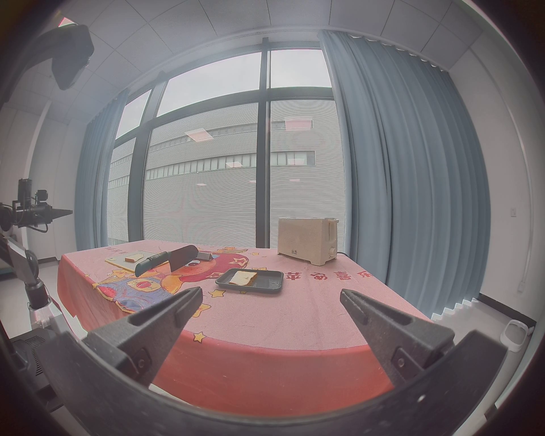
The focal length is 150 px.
Camera distance of the point at (250, 172)?
Answer: 110.8 cm or so.
How far is the point at (278, 158) from where the picture was taken?
Answer: 107.8 cm.
Find the distance between the point at (181, 265) and the camera.
Answer: Around 42.9 cm.
is the point at (401, 217) further away than 140 cm from cam
True or false?
Answer: False.
From where the camera is, is the point at (197, 334) the more distant one compared to the point at (339, 145)? True or false?
Answer: False.
Estimate the distance that separates the point at (181, 265) and the point at (197, 334).
Answer: Estimated: 32.1 cm.
